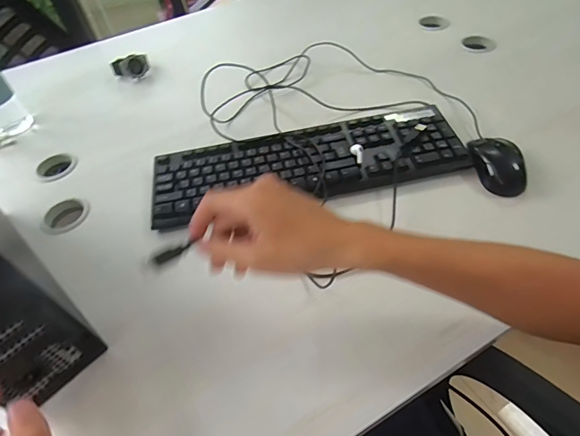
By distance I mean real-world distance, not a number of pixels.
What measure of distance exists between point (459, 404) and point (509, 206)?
300 millimetres

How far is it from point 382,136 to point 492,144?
0.149 metres

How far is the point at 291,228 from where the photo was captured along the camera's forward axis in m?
0.303

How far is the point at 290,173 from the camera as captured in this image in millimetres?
526

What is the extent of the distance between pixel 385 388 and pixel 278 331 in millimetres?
120

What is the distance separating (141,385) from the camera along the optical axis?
384 mm

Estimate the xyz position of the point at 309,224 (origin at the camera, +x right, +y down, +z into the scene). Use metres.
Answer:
(0.016, 0.005, 0.303)

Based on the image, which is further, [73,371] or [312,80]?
[312,80]

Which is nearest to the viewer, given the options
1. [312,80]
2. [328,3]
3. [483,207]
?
[483,207]

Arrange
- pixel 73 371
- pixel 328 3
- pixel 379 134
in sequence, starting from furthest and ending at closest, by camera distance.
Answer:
pixel 328 3 → pixel 379 134 → pixel 73 371

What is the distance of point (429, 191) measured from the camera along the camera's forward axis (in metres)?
0.505

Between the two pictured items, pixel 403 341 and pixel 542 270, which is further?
pixel 403 341

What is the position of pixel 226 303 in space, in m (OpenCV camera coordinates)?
(-0.070, 0.095, 0.417)

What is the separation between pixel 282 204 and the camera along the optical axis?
307 millimetres

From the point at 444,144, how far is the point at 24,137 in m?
0.718

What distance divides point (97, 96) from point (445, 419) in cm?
83.4

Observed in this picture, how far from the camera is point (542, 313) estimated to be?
0.989 ft

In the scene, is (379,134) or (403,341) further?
(379,134)

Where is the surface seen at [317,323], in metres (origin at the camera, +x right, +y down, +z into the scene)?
(0.030, 0.112, 0.401)

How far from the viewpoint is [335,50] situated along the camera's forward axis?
729 millimetres

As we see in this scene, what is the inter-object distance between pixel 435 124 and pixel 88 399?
55.6 cm

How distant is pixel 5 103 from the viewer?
66.0 cm

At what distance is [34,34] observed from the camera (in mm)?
1112
